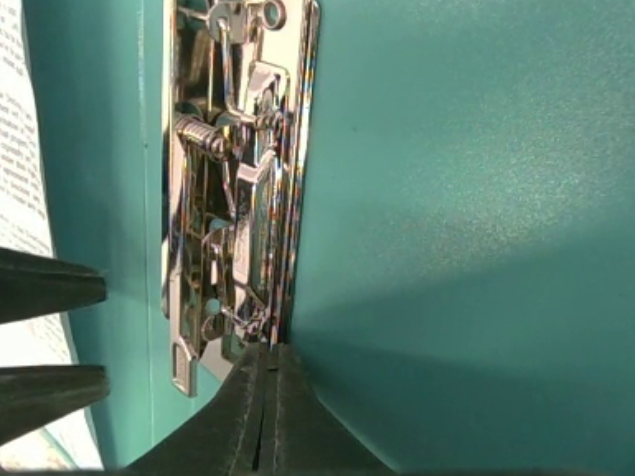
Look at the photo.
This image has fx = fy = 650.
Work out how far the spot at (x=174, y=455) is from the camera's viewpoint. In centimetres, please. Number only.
8.2

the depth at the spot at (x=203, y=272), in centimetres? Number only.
15.2

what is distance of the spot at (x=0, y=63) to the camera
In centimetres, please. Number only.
20.8

